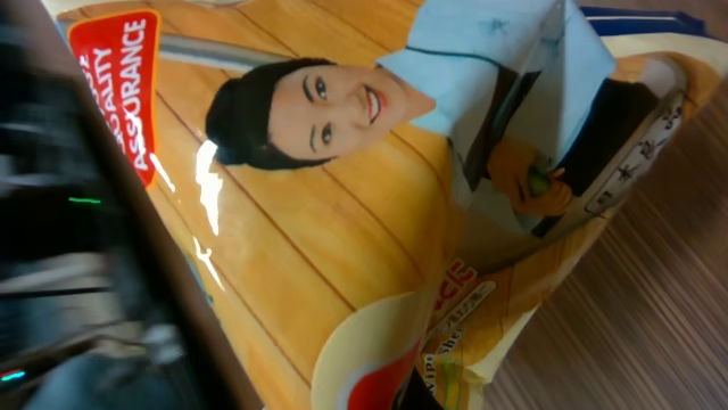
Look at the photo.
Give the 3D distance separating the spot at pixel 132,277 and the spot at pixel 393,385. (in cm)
~32.3 cm

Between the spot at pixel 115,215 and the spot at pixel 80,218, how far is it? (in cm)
~2.5 cm

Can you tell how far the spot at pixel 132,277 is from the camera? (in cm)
~31.2 cm

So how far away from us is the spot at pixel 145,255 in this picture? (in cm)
~31.4 cm

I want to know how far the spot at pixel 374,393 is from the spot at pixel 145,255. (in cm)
~31.6 cm

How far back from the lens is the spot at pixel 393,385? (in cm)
~6.1 cm

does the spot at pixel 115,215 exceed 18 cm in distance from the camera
Yes

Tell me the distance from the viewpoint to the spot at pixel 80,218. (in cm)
~30.6 cm

